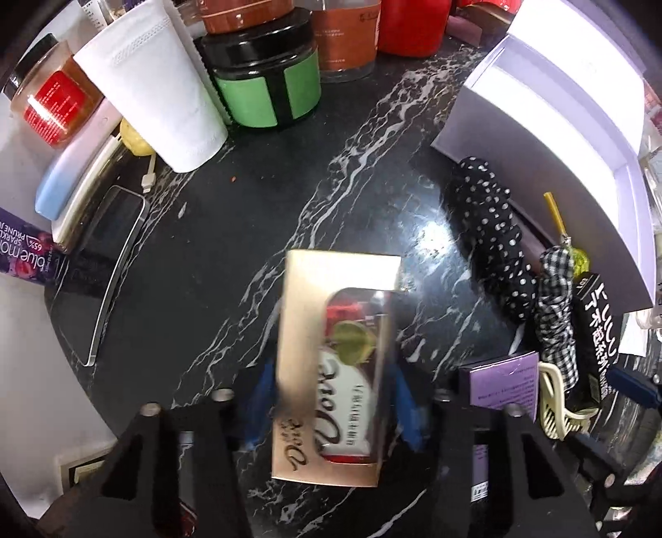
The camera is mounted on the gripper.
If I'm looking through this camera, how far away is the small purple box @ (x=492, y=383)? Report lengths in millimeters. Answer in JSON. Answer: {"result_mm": 104}
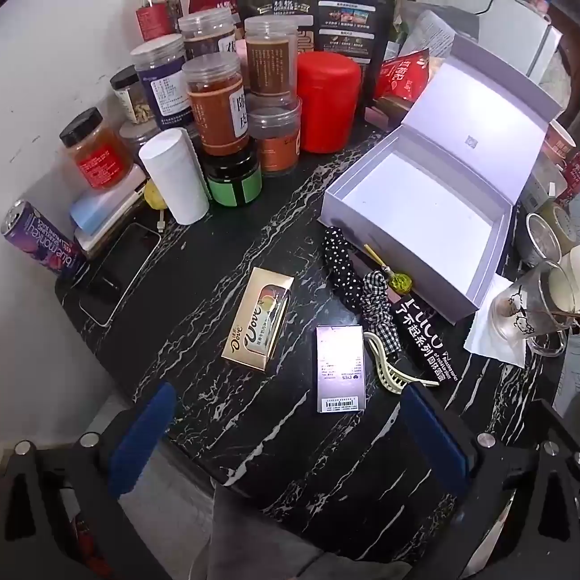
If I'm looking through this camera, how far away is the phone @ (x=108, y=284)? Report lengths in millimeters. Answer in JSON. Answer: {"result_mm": 317}
